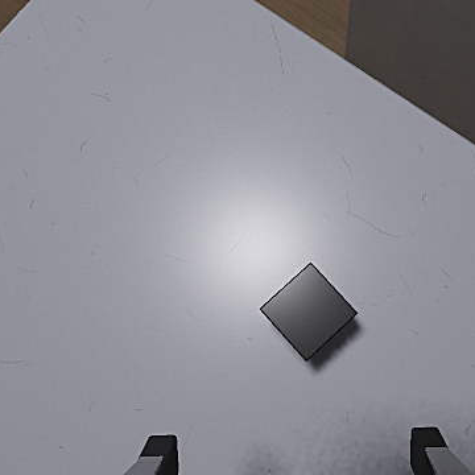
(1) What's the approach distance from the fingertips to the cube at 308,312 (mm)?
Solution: 96 mm
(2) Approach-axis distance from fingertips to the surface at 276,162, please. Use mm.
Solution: 157 mm
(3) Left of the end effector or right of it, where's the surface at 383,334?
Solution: right
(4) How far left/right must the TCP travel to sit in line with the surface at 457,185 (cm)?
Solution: right by 8.9 cm
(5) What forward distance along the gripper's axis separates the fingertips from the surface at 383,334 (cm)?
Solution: 12.1 cm
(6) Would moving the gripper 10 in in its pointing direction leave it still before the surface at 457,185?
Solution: no
